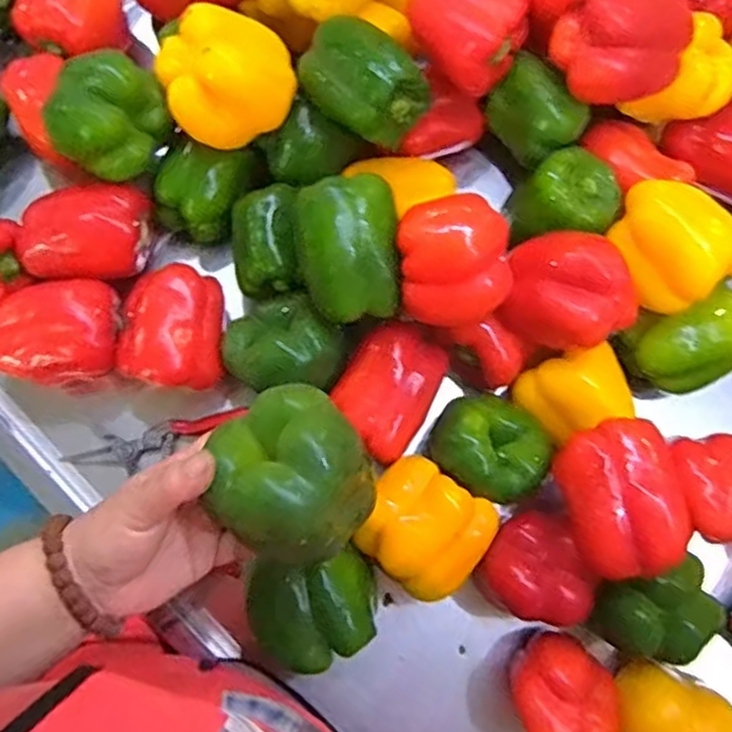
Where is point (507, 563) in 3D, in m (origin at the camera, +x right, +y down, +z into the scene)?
(0.097, 0.133, 0.495)

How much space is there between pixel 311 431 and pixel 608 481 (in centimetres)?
19.9

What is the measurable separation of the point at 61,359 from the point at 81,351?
0.016 m

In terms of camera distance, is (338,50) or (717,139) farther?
(717,139)

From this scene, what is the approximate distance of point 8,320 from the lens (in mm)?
535

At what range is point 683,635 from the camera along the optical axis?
48.5 cm

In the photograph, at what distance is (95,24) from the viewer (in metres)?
0.589

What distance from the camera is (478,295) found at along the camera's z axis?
0.477 meters

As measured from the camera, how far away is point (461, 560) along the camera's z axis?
0.499 meters

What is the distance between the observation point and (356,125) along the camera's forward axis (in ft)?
1.656

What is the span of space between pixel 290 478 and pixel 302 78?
0.311 m

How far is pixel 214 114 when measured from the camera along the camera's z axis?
49.7 centimetres

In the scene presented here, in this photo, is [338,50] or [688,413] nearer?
[338,50]

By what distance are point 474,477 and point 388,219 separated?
0.188 meters

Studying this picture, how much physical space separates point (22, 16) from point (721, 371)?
0.622 meters

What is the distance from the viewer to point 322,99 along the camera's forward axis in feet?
1.694

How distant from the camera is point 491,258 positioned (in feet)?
1.530

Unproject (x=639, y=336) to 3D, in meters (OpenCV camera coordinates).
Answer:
(0.206, -0.023, 0.536)

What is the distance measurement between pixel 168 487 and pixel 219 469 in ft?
0.088

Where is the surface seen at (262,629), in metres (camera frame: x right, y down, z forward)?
(-0.068, 0.172, 0.482)
